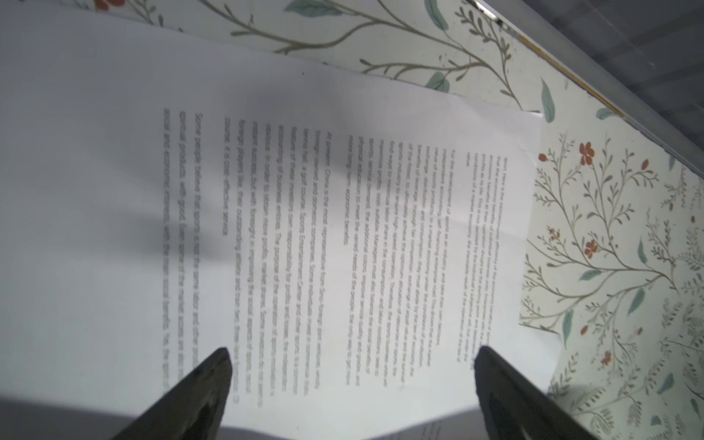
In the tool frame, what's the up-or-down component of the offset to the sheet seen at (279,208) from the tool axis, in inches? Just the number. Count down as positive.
-1.3
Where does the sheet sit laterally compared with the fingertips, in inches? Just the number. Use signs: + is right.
-1.5
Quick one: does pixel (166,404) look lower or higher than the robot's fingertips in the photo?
lower
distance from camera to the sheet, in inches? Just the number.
5.2
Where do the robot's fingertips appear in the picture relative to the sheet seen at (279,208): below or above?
below
